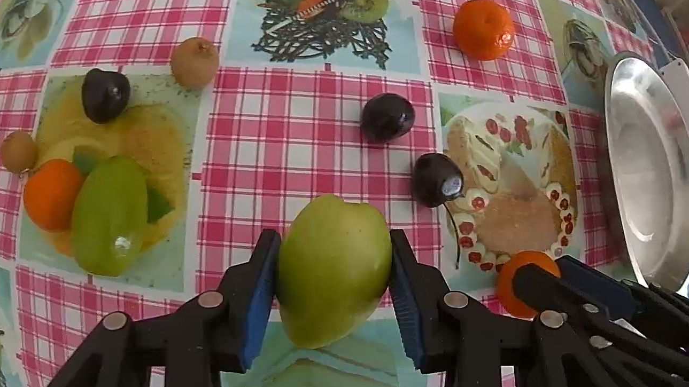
Give me the width of the dark plum located at (386, 116), please.

1.1 inches

How far apart are the orange located at (484, 29) and the green fruit located at (336, 248) in real space, point to point?
(1) 16.6 inches (2) 6.0 inches (3) 10.0 inches (4) 3.6 inches

2

So how far away from us is the dark plum located at (386, 116) in this picture?
(1) 25.0 inches (2) 12.3 inches (3) 6.0 inches (4) 51.1 inches

3

